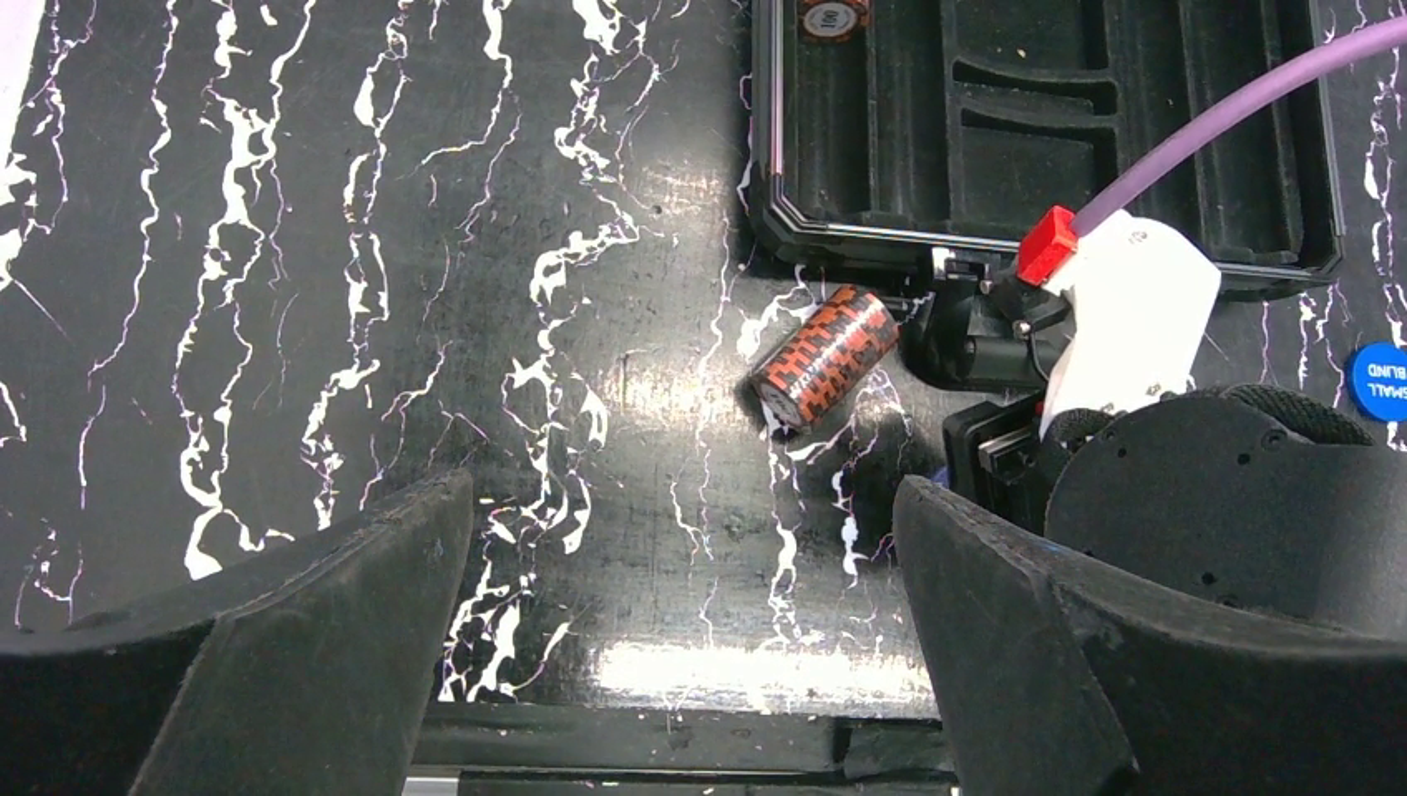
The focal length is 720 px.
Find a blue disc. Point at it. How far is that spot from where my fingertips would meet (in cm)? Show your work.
Where the fingertips would meet: at (679, 490), depth ≈ 14.9 cm
Blue disc: at (1379, 360), depth ≈ 43.2 cm
Ahead = object depth - fingertip depth = 43.2 - 14.9 = 28.3 cm
Right of the fingertips ≈ 42.3 cm
Down from the fingertips ≈ -4.5 cm
Distance = √(ahead² + right² + down²) = √(28.3² + 42.3² + (-4.5)²) = 51.1 cm
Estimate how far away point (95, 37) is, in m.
0.338
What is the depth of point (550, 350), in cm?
35.3
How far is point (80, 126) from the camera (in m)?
0.331
